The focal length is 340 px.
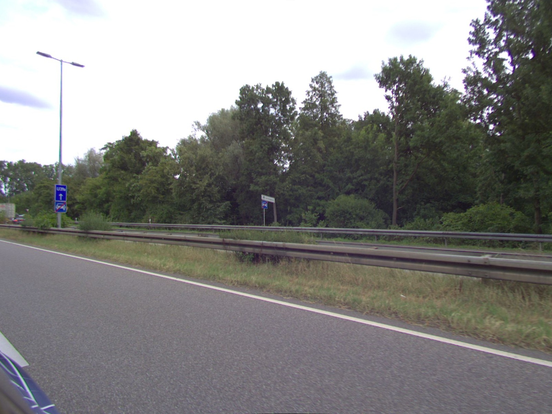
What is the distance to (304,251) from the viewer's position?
23.8ft

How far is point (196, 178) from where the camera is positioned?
38.0 metres

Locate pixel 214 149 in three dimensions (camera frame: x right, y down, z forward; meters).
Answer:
(-8.30, -7.67, 47.29)

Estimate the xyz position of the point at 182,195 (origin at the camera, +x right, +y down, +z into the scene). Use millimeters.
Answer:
(-11059, -1363, 41625)

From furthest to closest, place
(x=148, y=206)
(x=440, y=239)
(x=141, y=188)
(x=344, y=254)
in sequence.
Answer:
(x=141, y=188)
(x=148, y=206)
(x=440, y=239)
(x=344, y=254)

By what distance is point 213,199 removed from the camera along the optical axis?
124ft

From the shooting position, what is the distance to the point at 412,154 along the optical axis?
3375 cm

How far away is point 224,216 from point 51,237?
811 inches

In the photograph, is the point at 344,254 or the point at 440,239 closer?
the point at 344,254

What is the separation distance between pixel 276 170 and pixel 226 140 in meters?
9.58

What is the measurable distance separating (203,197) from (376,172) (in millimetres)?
20187

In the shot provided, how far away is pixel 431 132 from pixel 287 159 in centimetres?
2059

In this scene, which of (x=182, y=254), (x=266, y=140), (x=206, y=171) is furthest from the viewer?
(x=206, y=171)

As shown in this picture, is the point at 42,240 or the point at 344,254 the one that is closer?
the point at 344,254

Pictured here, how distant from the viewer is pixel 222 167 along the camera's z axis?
3999 cm

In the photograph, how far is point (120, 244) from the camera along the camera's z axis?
13.3 m

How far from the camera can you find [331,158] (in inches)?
1728

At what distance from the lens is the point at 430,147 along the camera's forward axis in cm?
2756

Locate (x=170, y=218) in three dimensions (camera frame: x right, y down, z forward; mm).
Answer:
(-13562, 1403, 45294)

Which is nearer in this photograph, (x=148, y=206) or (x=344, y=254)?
(x=344, y=254)

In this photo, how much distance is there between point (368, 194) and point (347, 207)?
897 centimetres

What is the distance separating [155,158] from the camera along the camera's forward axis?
165 ft

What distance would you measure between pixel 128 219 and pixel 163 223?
472 inches
